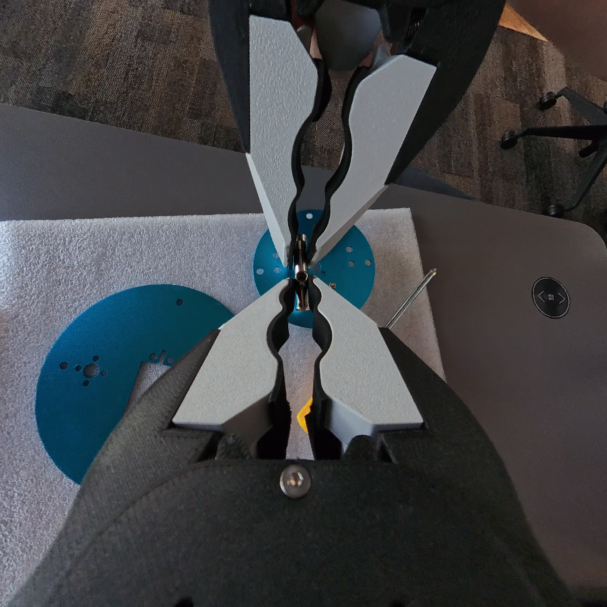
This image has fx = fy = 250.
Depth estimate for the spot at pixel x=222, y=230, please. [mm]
Depth: 178mm.

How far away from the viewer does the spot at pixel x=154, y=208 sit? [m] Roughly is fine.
About 0.18m from the camera.

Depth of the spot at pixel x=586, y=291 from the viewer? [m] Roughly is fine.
I'd estimate 0.22m.

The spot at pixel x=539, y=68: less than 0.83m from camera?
no

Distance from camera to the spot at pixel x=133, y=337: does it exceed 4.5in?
yes

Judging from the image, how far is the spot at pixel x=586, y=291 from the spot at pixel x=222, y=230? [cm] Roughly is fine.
Estimated: 30cm.

